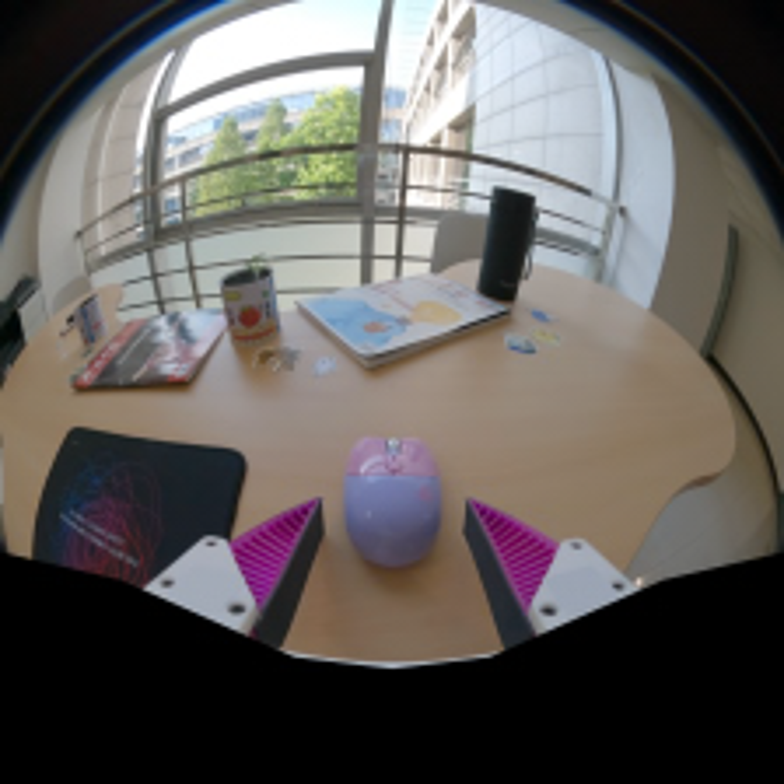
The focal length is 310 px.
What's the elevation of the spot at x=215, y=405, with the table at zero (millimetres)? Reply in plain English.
Measured up from the table, the spot at x=215, y=405 is at 0 mm.
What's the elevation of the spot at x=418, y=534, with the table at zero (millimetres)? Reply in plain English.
Measured up from the table, the spot at x=418, y=534 is at 38 mm.
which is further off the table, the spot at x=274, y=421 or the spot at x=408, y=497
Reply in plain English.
The one that's higher is the spot at x=408, y=497.
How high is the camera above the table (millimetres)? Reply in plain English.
The camera is 200 mm above the table.
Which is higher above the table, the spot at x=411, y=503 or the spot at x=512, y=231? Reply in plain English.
Of the spot at x=411, y=503 and the spot at x=512, y=231, the spot at x=512, y=231 is higher.
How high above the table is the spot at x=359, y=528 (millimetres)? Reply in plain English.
Measured up from the table, the spot at x=359, y=528 is at 37 mm.
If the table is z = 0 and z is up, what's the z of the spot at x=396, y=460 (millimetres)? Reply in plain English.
Measured up from the table, the spot at x=396, y=460 is at 43 mm.
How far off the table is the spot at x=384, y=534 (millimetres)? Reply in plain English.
The spot at x=384, y=534 is 40 mm above the table.
